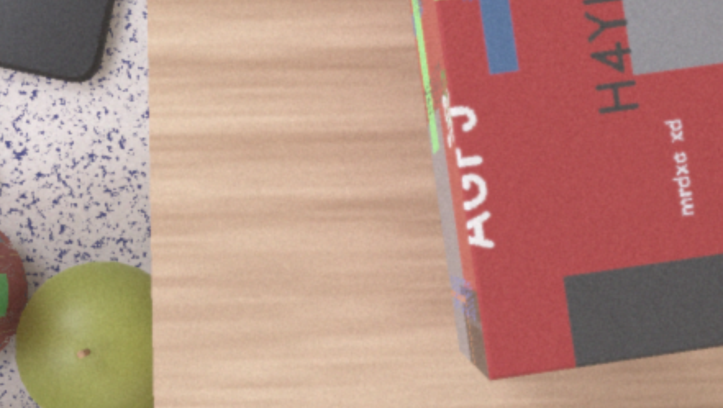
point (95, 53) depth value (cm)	50.8
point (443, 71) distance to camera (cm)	26.6
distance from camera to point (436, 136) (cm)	31.0
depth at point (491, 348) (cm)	25.9
